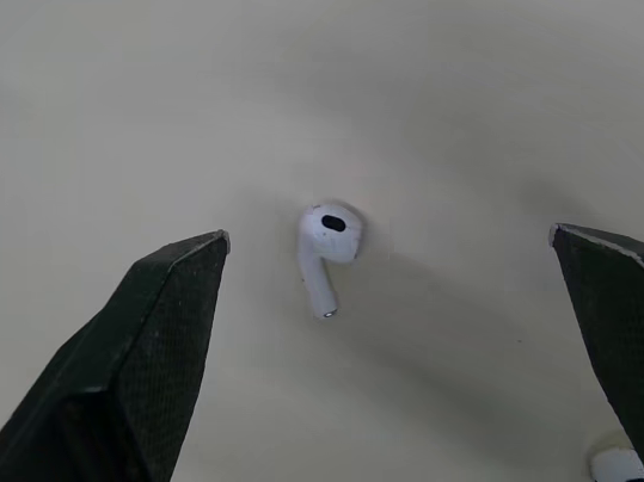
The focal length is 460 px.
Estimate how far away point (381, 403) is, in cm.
11.8
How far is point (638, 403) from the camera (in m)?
0.072
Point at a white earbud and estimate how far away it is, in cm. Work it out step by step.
Position in the image: (329, 228)
Edges: (323, 318), (332, 204)
Size in pixels = √((332 − 323)² + (318 − 204)²) = 114 px
True size ≈ 3.1 cm
Depth = focal length × true size / size in pixels = 460 × 3.1 / 114 = 12.5 cm
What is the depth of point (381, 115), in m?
0.125
